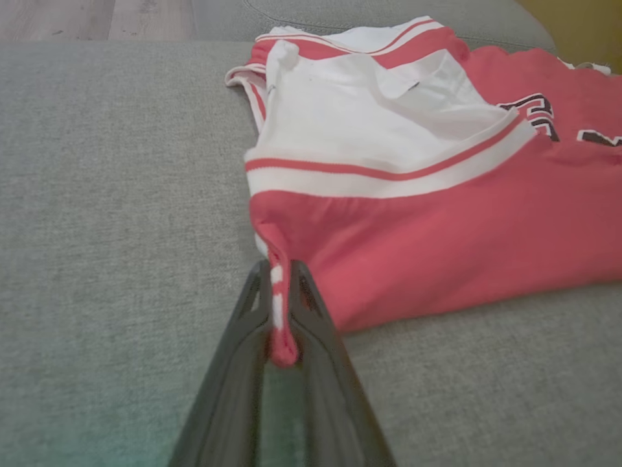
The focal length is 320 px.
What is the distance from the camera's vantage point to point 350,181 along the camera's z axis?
0.123 meters

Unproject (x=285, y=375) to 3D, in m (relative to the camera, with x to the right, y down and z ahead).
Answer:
(-0.008, 0.042, 0.092)

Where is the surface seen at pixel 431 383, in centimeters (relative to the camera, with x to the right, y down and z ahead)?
(3.8, 4.8, 10.2)

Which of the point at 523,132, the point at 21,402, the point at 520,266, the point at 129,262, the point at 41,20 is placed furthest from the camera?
the point at 41,20

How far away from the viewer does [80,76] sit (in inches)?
6.72

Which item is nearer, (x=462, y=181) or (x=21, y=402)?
(x=21, y=402)

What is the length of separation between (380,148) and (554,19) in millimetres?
696

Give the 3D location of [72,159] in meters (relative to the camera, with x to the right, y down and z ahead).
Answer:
(-0.104, -0.033, 0.128)

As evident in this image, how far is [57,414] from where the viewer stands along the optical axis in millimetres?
75

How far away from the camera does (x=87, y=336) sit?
88 millimetres

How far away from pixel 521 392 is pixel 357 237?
0.075 m

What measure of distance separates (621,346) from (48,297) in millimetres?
208

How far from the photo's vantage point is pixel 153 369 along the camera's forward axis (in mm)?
87

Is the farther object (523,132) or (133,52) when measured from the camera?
(133,52)

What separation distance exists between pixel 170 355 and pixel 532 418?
116 millimetres

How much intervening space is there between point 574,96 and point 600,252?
16.6 centimetres

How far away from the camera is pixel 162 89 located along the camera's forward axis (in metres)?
0.173

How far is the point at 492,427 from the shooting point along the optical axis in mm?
98

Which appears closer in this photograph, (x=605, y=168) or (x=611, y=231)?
(x=611, y=231)

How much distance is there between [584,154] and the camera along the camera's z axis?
0.615 feet

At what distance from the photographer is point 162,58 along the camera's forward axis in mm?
199

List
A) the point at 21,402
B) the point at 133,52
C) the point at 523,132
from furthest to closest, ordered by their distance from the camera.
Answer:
the point at 133,52 → the point at 523,132 → the point at 21,402

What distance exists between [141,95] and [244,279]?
0.422 ft
